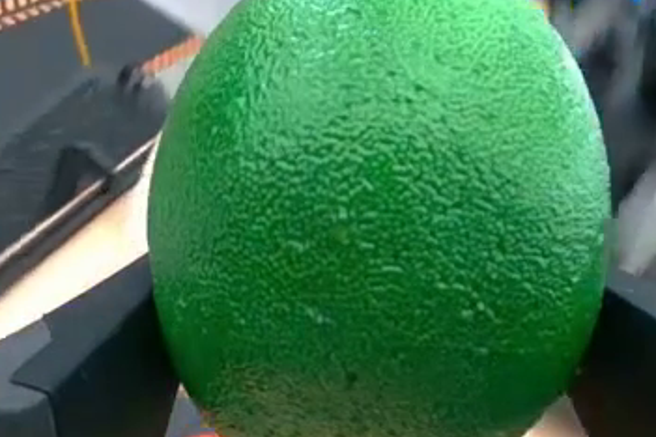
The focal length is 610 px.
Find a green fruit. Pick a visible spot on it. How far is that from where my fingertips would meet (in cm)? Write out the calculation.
Where the fingertips would meet: at (365, 277), depth ≈ 11.0 cm
Green fruit: at (382, 211), depth ≈ 6.9 cm
Forward = object depth - fingertip depth = 6.9 - 11.0 = -4.1 cm
Right of the fingertips ≈ -0.2 cm
Down from the fingertips ≈ -1.4 cm
Distance = √(forward² + right² + down²) = √((-4.1)² + (-0.2)² + (-1.4)²) = 4.3 cm
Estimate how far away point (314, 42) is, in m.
0.073
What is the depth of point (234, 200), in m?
0.072
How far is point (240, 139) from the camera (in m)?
0.073
